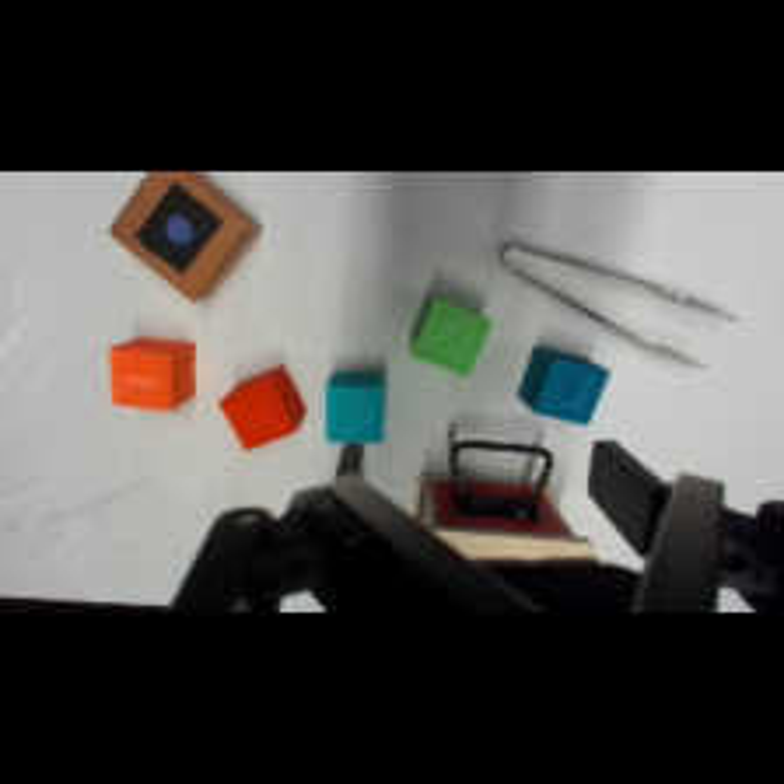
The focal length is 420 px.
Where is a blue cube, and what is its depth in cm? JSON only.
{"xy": [561, 383], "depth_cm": 39.0}
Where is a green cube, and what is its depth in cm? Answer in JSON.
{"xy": [449, 330], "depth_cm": 37.7}
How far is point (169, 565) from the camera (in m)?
0.504
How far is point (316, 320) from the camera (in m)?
0.421
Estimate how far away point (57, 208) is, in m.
0.387
